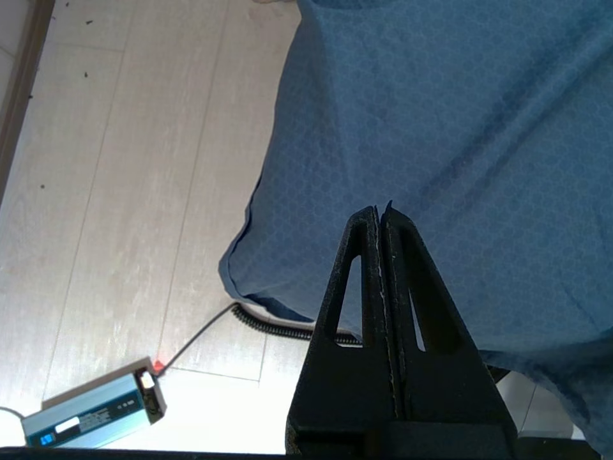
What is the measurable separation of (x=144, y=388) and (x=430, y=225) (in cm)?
85.8

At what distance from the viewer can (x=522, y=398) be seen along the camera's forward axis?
0.575 metres

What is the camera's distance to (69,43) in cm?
105.2

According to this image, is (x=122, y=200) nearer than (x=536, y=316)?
No

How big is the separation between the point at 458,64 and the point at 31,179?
3.572 feet

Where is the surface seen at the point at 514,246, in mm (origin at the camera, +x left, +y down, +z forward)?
(-129, 11, 247)

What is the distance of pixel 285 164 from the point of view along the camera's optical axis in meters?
0.287

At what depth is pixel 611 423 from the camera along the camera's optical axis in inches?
10.47

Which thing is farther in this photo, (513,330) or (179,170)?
(179,170)

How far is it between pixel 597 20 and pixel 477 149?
0.092 m

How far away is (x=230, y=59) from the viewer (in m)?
0.995

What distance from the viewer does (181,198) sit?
99.1 centimetres

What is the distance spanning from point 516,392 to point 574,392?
29.9cm

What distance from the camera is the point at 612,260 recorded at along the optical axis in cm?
24.1

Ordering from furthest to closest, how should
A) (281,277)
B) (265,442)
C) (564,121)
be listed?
(265,442), (281,277), (564,121)

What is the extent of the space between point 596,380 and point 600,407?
0.76 inches

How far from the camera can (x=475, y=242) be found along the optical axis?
25.0 centimetres

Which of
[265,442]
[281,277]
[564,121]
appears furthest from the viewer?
[265,442]

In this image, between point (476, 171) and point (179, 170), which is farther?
point (179, 170)

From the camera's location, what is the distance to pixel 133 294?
97.8 cm

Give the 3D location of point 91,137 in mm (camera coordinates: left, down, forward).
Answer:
(503, -217, 1029)

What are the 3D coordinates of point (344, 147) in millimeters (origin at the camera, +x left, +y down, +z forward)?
(-24, -51, 259)

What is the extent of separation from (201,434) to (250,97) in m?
0.761
